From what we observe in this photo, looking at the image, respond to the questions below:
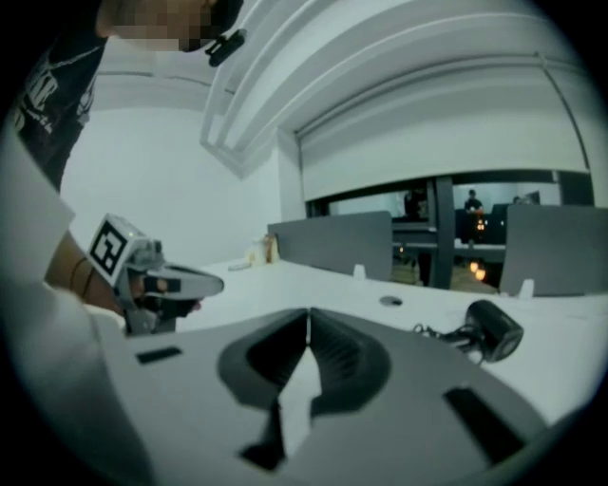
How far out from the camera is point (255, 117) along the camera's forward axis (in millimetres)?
1014

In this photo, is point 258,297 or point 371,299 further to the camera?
point 258,297

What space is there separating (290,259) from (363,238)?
48.6 cm

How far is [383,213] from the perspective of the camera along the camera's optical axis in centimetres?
42.0

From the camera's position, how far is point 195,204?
48.70 inches

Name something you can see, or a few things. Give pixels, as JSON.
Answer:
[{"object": "hair dryer", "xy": [488, 332]}]

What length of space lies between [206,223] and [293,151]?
44.39 inches

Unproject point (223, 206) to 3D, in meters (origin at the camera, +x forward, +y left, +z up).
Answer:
(1.445, 0.935, 0.367)

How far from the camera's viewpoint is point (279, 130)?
0.973 m

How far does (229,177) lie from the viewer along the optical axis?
147.8 centimetres

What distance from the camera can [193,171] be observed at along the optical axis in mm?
1201

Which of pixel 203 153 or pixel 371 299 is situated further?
pixel 203 153

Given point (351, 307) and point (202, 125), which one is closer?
point (351, 307)

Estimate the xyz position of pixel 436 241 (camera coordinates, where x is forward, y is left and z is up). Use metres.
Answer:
(0.544, -0.615, -0.012)

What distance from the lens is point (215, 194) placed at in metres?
1.375

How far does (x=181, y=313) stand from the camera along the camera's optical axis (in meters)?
0.163

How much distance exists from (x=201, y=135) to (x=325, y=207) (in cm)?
150.0

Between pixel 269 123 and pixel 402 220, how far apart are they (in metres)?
1.326
